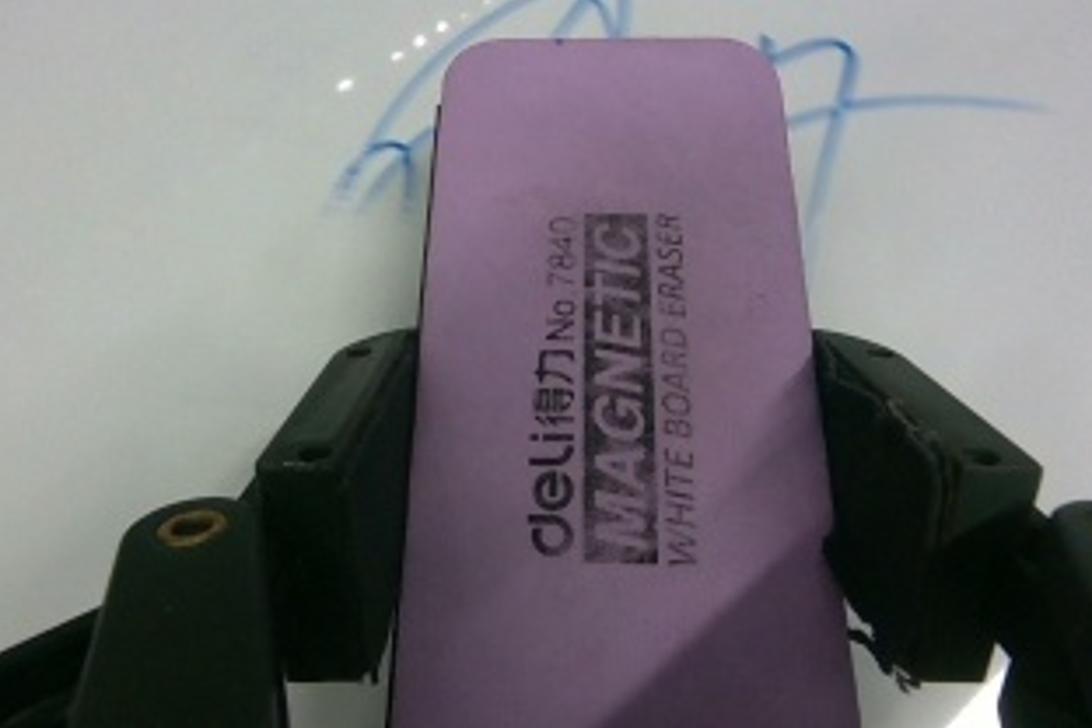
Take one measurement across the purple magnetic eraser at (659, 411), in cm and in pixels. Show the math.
Actual size ≈ 4.5 cm
Endpoints: (418, 411), (817, 411)
Size in the image = 817 - 418 = 399 px
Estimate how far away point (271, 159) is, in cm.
14.4
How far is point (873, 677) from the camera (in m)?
0.10
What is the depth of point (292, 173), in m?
0.14
